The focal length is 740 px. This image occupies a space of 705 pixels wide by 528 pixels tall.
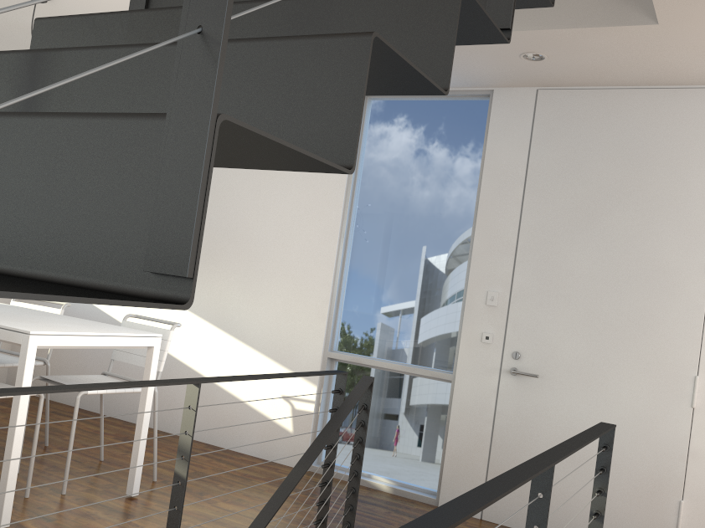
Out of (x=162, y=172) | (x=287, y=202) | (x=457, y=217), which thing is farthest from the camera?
(x=287, y=202)

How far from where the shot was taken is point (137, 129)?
67cm

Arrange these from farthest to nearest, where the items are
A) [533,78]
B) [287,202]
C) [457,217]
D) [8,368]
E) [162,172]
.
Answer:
[8,368] → [287,202] → [457,217] → [533,78] → [162,172]

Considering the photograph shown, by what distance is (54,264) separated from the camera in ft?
2.30

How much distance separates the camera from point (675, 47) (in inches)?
119

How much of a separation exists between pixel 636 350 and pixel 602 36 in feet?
4.66

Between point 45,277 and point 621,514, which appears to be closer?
point 45,277

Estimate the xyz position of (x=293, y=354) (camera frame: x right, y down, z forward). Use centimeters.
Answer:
(-34, 52, 430)

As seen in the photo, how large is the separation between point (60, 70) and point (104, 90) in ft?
0.33

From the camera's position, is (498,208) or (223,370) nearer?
(498,208)

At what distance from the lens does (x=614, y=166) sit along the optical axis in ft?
11.7

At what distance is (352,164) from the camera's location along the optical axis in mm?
847

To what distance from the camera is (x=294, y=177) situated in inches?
174

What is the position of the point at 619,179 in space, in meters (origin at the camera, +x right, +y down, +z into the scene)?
(1.27, -0.40, 3.55)

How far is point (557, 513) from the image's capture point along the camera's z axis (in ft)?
11.6

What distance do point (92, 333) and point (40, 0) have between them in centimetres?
264

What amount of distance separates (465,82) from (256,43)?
310 cm

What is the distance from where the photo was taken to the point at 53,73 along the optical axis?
3.60ft

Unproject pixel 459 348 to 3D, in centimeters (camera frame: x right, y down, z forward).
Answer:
(55, 44, 386)

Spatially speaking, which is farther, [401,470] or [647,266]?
[401,470]

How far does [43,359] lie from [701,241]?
10.8 feet

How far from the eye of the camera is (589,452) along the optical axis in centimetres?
349

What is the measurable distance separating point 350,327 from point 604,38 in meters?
2.03
